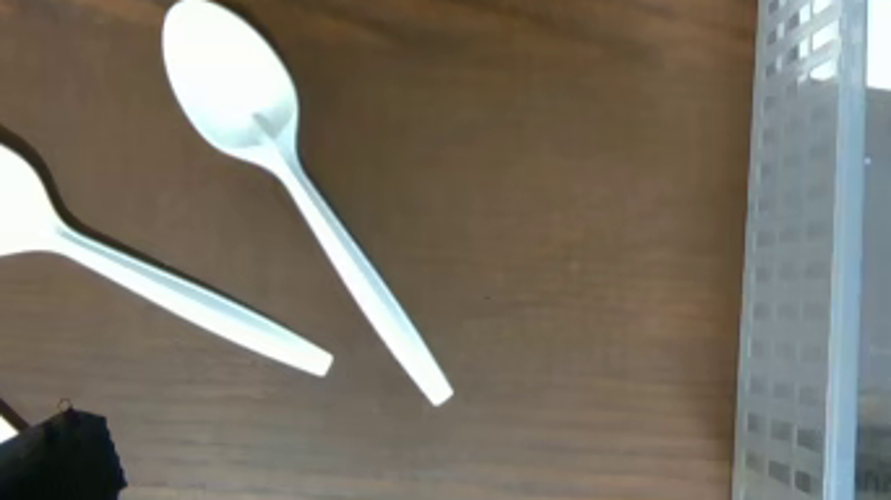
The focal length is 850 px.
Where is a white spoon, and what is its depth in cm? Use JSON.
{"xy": [227, 76], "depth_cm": 30.5}
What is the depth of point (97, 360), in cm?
28.6
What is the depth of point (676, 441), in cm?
32.0
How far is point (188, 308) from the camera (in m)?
0.293
